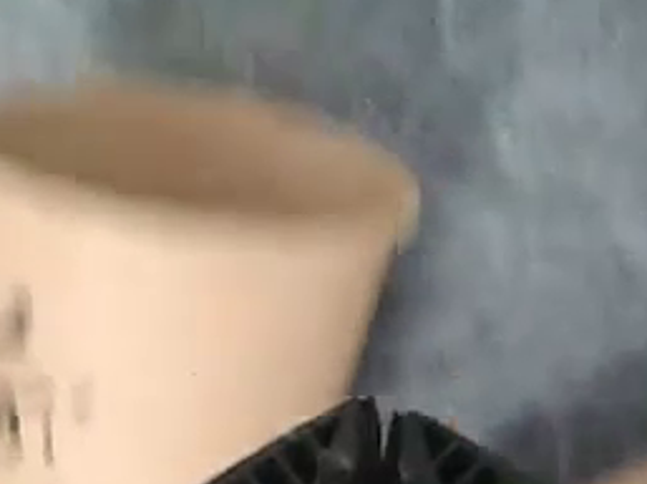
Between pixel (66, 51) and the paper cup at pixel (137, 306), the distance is 8.0 centimeters.
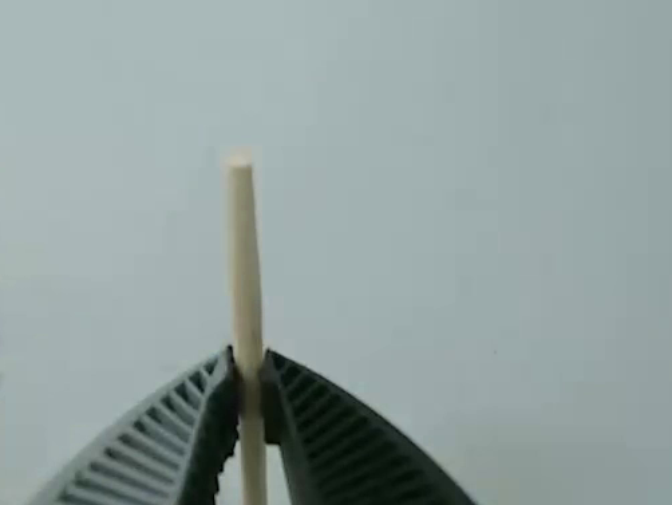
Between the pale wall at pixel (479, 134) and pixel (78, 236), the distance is 23.7 centimeters.
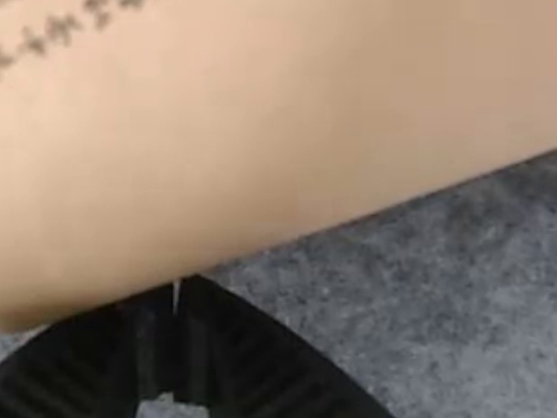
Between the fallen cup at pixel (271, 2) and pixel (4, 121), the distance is 3.0 centimeters.
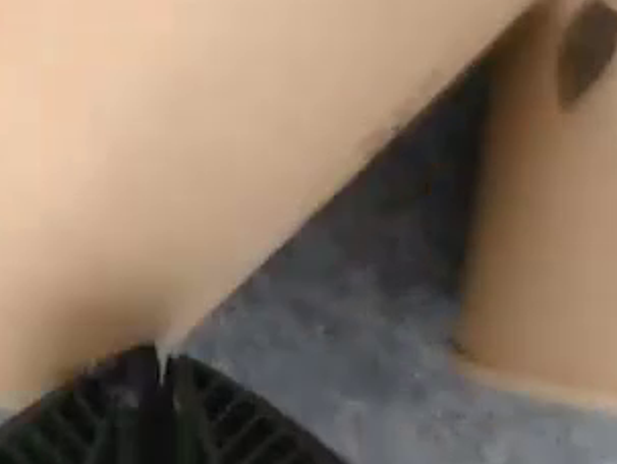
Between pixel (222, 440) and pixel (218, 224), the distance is 2.7 centimeters.
